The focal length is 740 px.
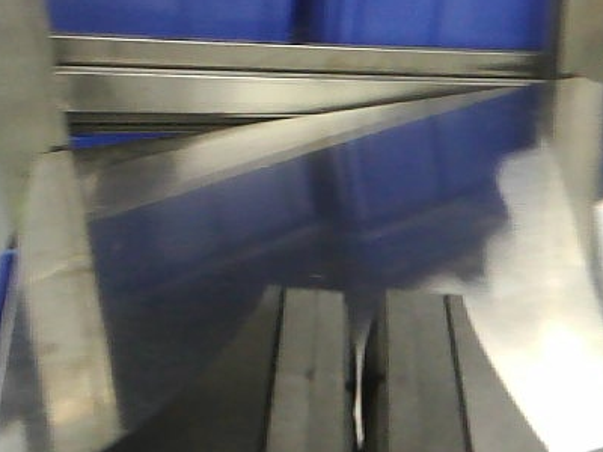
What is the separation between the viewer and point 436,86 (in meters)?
0.85

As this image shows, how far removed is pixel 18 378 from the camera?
1.260 feet

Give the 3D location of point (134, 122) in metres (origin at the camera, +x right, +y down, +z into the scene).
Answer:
(-0.170, -0.106, 0.765)

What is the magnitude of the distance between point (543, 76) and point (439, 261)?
497 mm

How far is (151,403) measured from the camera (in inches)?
14.29

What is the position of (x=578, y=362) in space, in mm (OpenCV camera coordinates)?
(144, 71, 388)

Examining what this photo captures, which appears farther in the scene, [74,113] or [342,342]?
[74,113]

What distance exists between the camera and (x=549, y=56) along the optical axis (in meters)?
0.89

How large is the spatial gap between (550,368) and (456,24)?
589 millimetres

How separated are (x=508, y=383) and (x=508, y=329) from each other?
0.162 ft

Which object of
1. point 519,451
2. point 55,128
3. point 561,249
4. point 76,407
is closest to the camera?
point 519,451

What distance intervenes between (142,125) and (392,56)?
0.28 metres

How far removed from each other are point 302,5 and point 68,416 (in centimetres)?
64.5

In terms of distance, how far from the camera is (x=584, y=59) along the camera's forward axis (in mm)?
885

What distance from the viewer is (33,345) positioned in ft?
1.35

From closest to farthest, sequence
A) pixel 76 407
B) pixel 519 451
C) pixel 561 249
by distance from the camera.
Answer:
pixel 519 451 → pixel 76 407 → pixel 561 249

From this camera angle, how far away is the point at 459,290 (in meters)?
0.45

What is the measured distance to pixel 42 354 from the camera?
403 mm

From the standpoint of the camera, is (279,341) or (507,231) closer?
(279,341)

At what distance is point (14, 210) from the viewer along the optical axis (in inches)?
29.06

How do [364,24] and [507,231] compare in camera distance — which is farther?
[364,24]

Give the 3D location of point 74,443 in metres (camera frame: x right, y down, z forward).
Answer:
(-0.099, 0.095, 0.341)

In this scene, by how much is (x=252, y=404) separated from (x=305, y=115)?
72.7 cm
